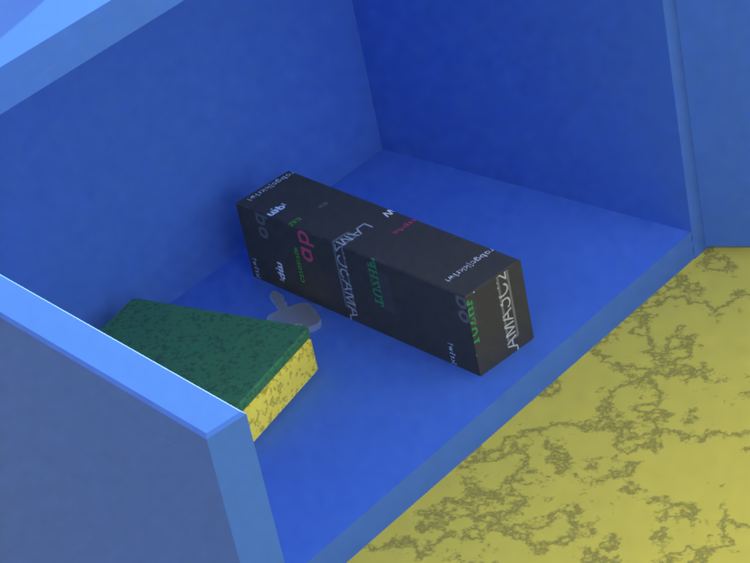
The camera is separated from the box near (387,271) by 46 in.
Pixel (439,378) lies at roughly 46 in from the camera.
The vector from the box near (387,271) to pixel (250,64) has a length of 7 in.
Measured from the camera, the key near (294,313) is 48 in away.
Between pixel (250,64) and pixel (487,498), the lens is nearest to pixel (487,498).
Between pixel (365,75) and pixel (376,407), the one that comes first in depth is pixel (376,407).
